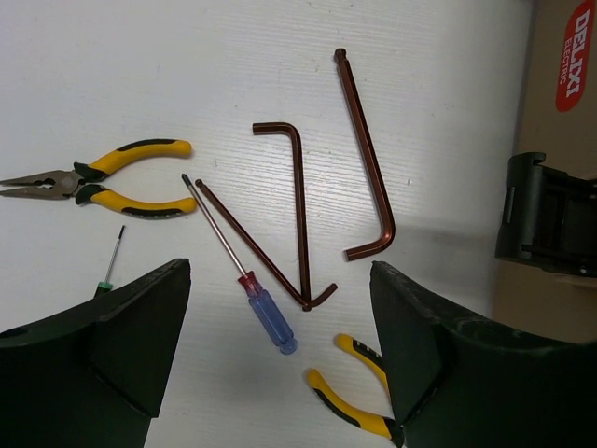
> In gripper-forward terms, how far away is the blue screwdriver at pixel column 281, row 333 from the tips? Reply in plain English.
Looking down the gripper's axis, the fingertips are behind the blue screwdriver at pixel column 281, row 333 by 4 centimetres.
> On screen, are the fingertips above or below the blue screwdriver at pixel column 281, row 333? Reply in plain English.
The fingertips appear above the blue screwdriver at pixel column 281, row 333 in the photo.
